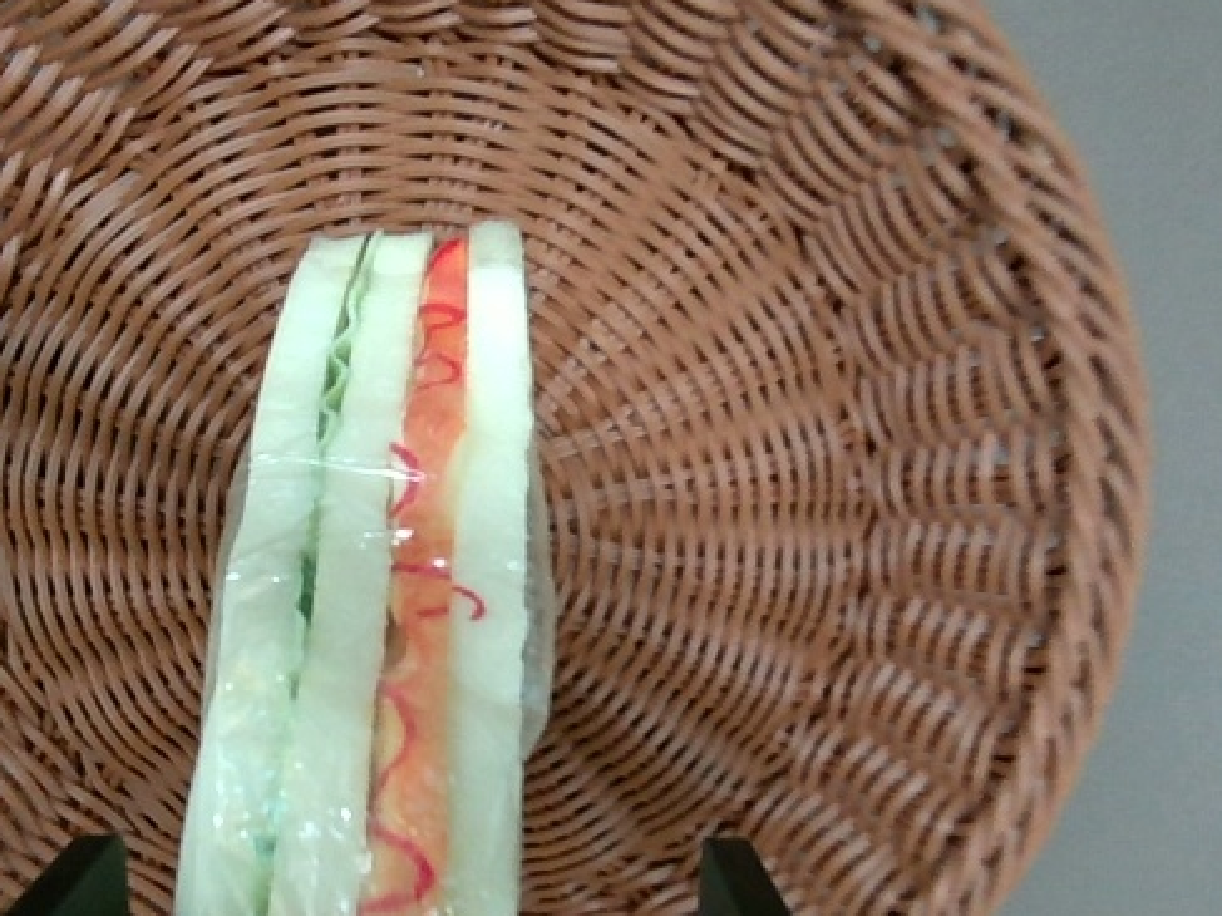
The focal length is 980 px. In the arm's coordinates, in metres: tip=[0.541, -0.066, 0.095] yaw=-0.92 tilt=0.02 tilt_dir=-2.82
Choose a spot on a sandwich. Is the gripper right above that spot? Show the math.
Sandwich: at (375, 708)
Where the gripper would land: (421, 854)
Gap right in the image ≈ -0.006 m
Gap up in the image ≈ 0.031 m
Image right, in the arm's axes = (cos(yaw), sin(yaw)) = (cos(-0.92), sin(-0.92)) = (0.606, -0.796)
Image up, in the arm's axes = (-sin(yaw), cos(yaw)) = (0.796, 0.606)
Move = gap right × image right + gap up × image up = -0.006 × (0.606, -0.796) + 0.031 × (0.796, 0.606) = (0.021, 0.024) m
New position = tip + move = (0.541, -0.066) + (0.021, 0.024) = (0.562, -0.042) m
Length of the move = √(0.021² + 0.024²) = 0.032 m
Lined up (within 0.02 m)? 0.032 ≥ 0.02, so no
